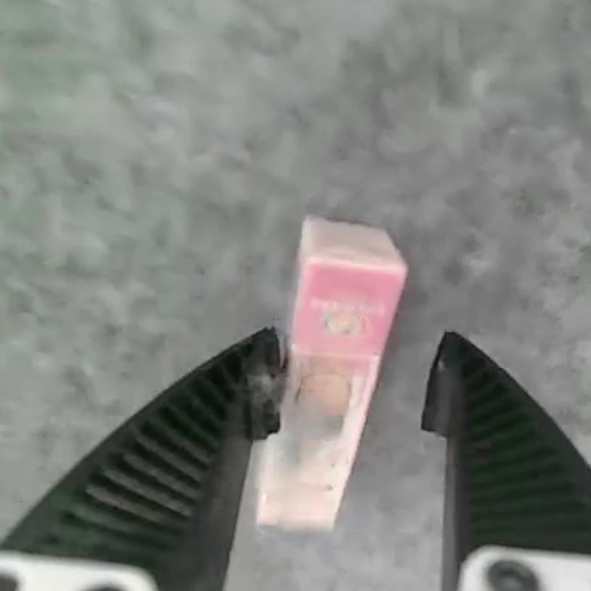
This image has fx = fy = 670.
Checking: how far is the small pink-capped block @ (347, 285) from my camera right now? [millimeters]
102
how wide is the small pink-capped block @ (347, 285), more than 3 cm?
No.
